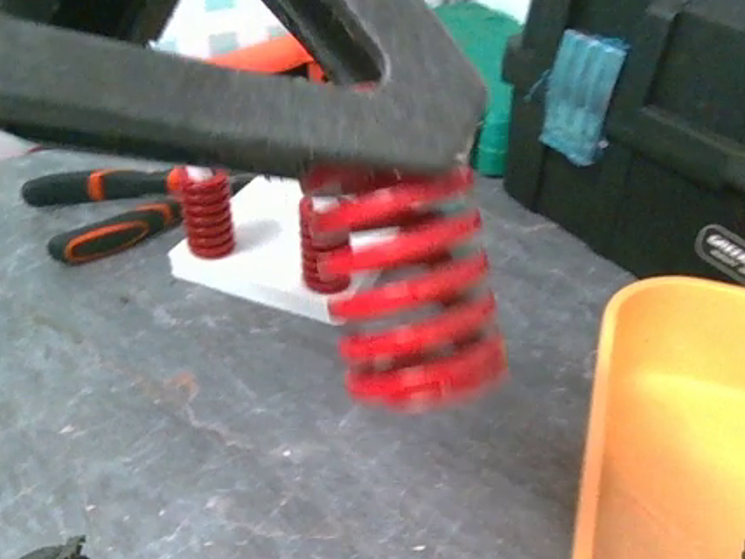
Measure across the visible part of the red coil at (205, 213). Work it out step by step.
Physical size ≈ 2.7 cm
Edge pixels: (183, 215), (230, 211)
Size in pixels = √((230 − 183)² + (215 − 211)²) = 47 px
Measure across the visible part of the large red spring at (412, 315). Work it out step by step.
Physical size ≈ 3.5 cm
Edge pixels: (386, 172), (429, 407)
Size in pixels = √((429 − 386)² + (407 − 172)²) = 239 px
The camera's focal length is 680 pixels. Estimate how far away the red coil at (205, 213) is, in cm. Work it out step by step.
Distance from the camera = focal length × physical size ÷ size in pixels = 680 × 2.7 ÷ 47 = 39.1 cm
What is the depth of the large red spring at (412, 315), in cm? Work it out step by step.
Distance from the camera = focal length × physical size ÷ size in pixels = 680 × 3.5 ÷ 239 = 10.0 cm
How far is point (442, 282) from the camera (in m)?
0.099
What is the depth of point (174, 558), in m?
0.281
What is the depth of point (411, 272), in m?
0.099
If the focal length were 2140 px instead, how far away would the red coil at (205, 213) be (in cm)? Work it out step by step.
Distance from the camera = focal length × physical size ÷ size in pixels = 2140 × 2.7 ÷ 47 = 122.9 cm
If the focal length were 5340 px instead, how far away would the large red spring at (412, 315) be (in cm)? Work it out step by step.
Distance from the camera = focal length × physical size ÷ size in pixels = 5340 × 3.5 ÷ 239 = 78.2 cm
